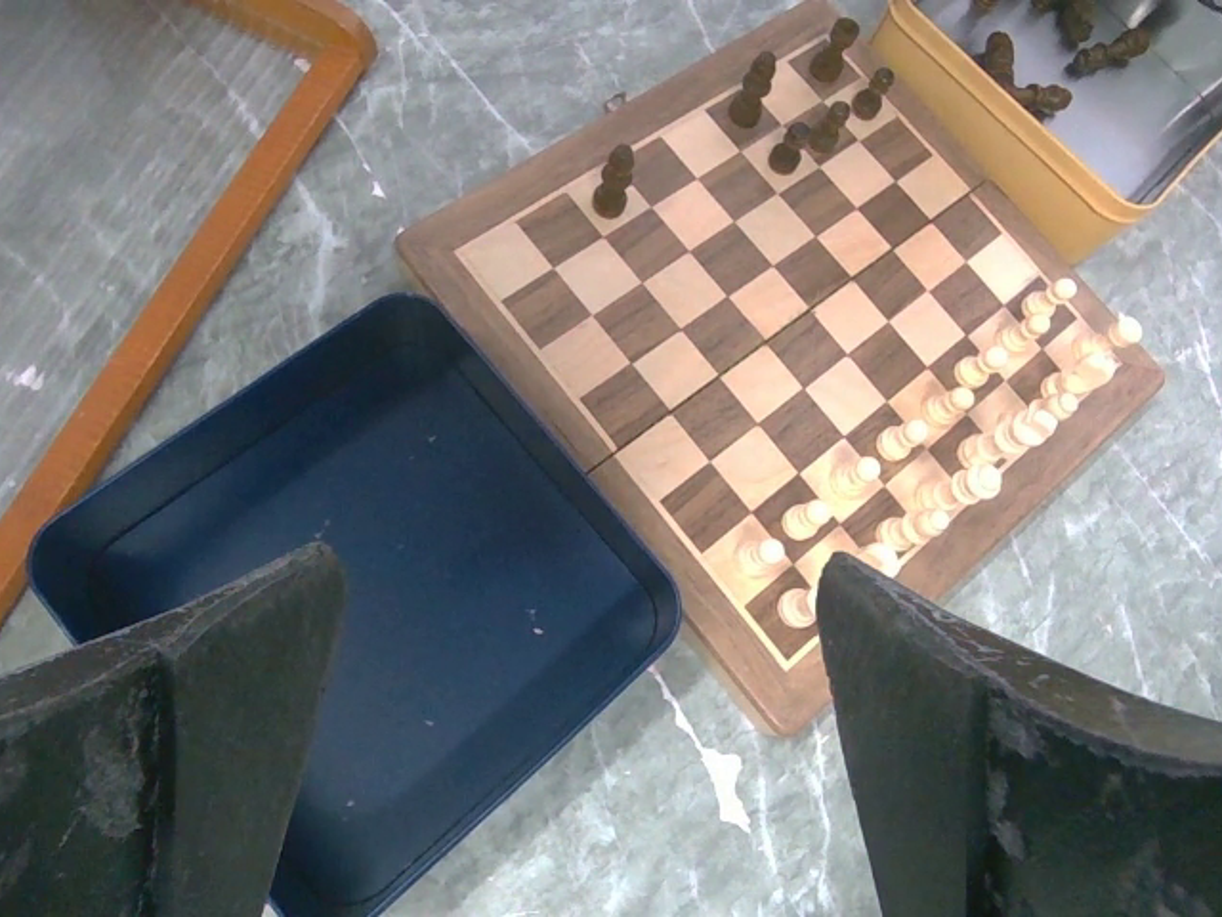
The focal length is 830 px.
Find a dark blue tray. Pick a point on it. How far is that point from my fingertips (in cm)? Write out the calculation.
Where the fingertips would meet: pixel (576, 560), depth ≈ 14.9 cm
Dark blue tray: pixel (62, 564), depth ≈ 31.4 cm
Forward = object depth − fingertip depth = 31.4 − 14.9 = 16.5 cm
Right of the fingertips ≈ -20.5 cm
Down from the fingertips ≈ 2.1 cm
Distance = √(forward² + right² + down²) = √(16.5² + (-20.5)² + 2.1²) = 26.4 cm
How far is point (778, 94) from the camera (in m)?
0.44
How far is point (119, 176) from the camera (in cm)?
39.5
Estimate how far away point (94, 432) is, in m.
0.34
